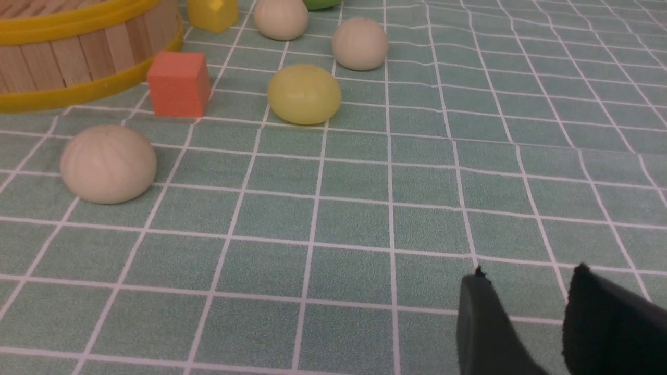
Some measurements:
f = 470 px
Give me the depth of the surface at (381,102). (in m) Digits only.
0.402
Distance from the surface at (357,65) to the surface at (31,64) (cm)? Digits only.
25.4
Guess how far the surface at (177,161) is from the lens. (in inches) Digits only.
13.1
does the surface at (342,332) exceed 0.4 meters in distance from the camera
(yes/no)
no
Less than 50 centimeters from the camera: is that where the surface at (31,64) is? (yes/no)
yes
